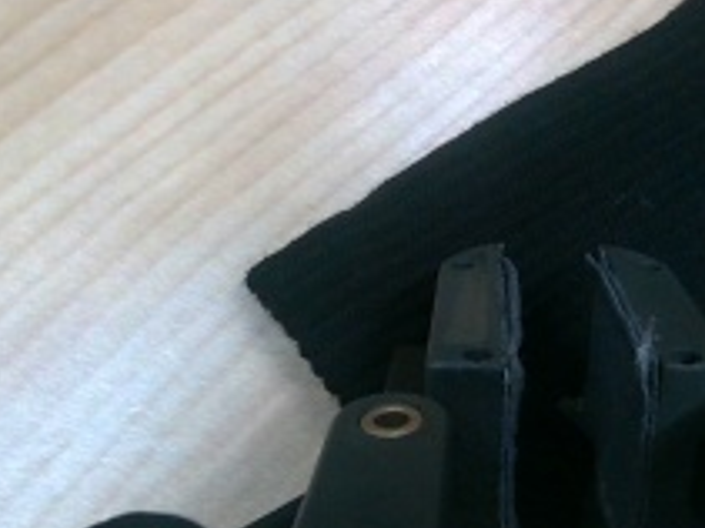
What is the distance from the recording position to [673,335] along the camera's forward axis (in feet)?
0.232

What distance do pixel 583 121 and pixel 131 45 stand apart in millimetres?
80

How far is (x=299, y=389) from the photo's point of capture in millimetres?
106

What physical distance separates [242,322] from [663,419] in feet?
0.218

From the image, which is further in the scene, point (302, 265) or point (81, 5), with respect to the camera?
point (81, 5)

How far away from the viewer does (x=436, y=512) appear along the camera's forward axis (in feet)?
0.182

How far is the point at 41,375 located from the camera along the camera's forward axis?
114mm

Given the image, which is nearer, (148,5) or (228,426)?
(228,426)

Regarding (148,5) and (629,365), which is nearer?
(629,365)

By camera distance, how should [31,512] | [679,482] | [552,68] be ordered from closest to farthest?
1. [679,482]
2. [31,512]
3. [552,68]

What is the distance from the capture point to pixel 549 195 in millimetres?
101

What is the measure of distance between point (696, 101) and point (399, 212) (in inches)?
2.02

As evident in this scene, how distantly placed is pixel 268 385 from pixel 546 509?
0.045 metres

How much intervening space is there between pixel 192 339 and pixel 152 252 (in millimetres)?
16

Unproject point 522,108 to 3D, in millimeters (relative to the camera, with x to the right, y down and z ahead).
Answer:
(30, -27, 123)

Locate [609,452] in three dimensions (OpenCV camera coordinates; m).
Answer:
(0.029, 0.021, 0.078)

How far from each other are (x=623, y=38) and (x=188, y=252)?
87 mm

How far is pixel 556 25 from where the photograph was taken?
0.132 metres

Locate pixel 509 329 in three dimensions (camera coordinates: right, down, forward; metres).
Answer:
(0.018, 0.007, 0.079)

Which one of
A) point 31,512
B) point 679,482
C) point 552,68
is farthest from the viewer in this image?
point 552,68

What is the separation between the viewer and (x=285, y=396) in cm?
10.8

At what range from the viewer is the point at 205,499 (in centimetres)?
10.4

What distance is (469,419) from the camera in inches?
2.84
